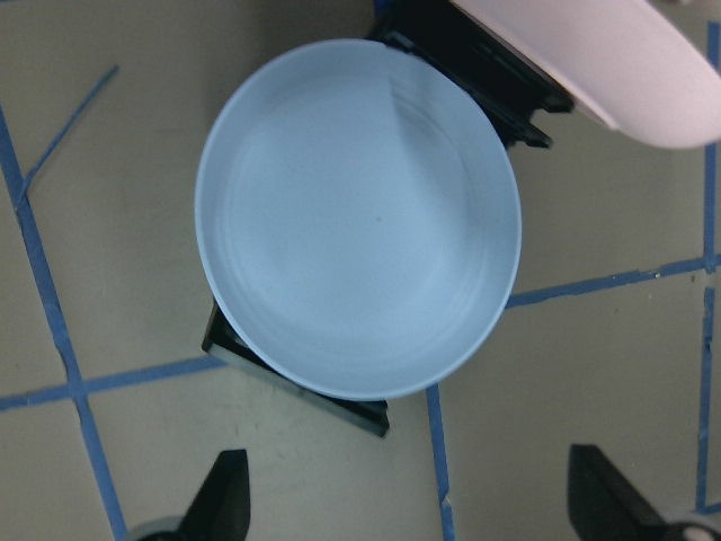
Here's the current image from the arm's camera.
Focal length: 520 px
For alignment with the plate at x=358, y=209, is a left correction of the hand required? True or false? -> true
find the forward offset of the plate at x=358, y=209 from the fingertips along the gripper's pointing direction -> The plate at x=358, y=209: 0.190 meters.
